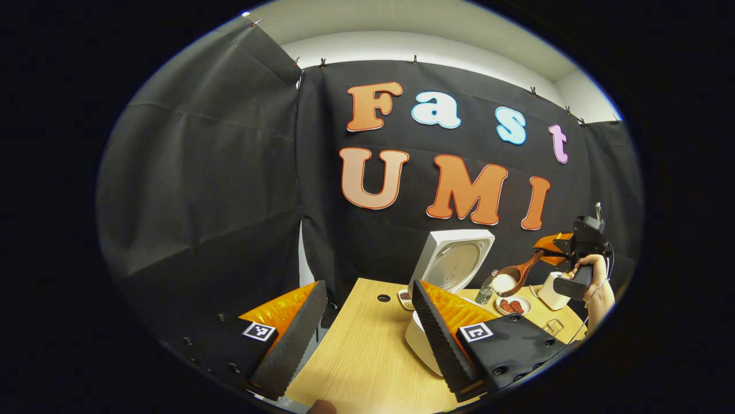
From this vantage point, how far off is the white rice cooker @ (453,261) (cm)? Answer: 39.5 cm
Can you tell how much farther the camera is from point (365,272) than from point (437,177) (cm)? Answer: 22.5 cm
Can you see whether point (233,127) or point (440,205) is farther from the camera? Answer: Point (440,205)
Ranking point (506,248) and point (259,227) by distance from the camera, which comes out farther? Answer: Point (506,248)
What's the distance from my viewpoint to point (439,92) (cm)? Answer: 65.2 cm
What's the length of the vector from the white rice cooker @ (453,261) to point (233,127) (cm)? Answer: 78.9 cm
